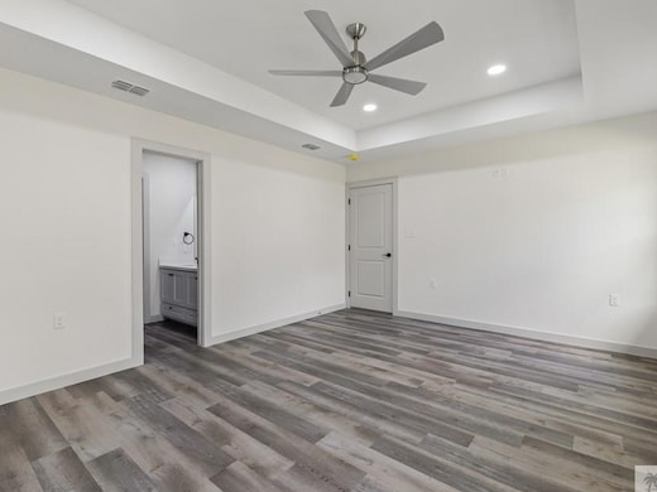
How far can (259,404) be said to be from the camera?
2.56m

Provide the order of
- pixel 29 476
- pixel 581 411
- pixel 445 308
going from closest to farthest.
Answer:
pixel 29 476 < pixel 581 411 < pixel 445 308

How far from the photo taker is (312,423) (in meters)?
2.31

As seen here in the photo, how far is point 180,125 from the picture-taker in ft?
11.9

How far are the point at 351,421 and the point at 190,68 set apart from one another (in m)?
3.12

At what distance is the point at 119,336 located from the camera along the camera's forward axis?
319cm

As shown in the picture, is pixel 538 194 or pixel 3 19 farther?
pixel 538 194

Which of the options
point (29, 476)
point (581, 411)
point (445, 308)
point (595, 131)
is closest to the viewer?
point (29, 476)

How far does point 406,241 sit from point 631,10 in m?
3.63

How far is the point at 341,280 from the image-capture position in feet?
19.7

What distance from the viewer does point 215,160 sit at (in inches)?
157

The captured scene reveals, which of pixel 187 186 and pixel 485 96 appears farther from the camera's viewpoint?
pixel 187 186

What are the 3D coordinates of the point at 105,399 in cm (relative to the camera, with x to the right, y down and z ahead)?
(-170, 117, 262)

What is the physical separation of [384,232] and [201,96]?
346cm

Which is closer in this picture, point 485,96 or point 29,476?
point 29,476

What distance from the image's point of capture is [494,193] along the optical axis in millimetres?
4468

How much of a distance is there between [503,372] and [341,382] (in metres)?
1.50

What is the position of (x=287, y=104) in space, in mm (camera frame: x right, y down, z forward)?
(-471, -1624, 3881)

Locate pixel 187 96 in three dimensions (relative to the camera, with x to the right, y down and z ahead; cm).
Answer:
(-128, -136, 307)

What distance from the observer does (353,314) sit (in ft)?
18.2

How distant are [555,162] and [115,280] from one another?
487 cm

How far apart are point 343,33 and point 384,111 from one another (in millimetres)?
1699

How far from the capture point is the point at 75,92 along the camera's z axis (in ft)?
9.46
